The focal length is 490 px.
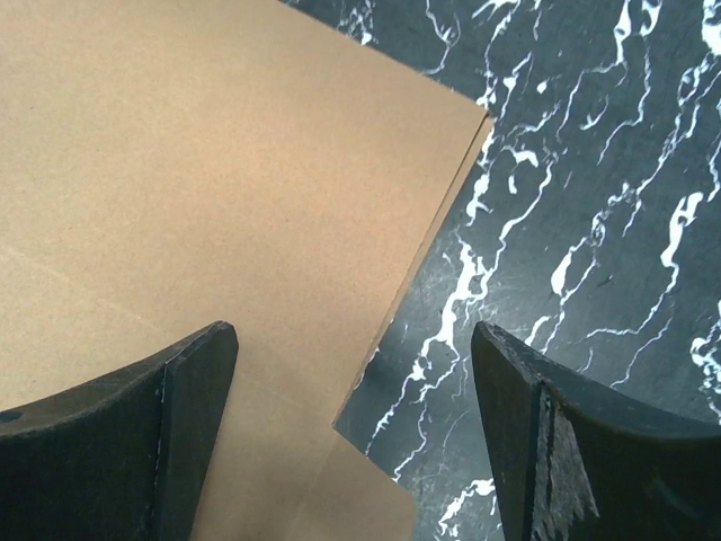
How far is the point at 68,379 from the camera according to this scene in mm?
160

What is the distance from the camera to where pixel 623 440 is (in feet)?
0.198

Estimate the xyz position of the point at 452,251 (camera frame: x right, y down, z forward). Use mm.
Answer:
(58, -12, 306)

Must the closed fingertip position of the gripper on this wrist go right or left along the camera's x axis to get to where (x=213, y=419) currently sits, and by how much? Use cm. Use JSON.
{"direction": "left", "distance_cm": 3.6}

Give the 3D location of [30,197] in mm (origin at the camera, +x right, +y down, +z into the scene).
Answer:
(-113, -25, 170)

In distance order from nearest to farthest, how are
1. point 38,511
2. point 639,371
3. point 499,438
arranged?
1. point 38,511
2. point 499,438
3. point 639,371

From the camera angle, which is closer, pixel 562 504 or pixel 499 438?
pixel 562 504

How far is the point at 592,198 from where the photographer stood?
0.307m

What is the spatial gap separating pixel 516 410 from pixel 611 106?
0.918 ft

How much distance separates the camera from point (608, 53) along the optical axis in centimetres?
31.4

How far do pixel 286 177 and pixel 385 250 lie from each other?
43 mm

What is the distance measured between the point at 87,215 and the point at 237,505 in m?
0.108

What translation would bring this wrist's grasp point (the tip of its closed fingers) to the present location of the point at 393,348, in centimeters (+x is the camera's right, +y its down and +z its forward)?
(2.4, 2.9, 15.3)

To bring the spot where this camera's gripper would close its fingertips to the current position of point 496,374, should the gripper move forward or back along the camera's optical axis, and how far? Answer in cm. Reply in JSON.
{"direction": "back", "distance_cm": 2.9}

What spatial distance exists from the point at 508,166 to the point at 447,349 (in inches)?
4.84

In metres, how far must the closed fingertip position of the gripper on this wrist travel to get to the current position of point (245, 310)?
0.037

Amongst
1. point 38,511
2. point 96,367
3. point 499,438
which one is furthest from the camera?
point 96,367

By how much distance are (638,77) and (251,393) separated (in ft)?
1.030

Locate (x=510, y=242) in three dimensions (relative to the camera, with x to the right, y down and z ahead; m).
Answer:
(0.095, -0.017, 0.306)

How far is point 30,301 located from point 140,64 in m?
0.092

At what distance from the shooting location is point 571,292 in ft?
0.993

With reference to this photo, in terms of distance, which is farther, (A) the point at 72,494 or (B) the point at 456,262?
(B) the point at 456,262

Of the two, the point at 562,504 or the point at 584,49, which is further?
the point at 584,49

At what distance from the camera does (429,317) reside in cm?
30.3

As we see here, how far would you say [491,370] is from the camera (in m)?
0.124

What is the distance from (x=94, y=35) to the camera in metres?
0.183

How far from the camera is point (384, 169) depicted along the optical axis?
0.543 feet
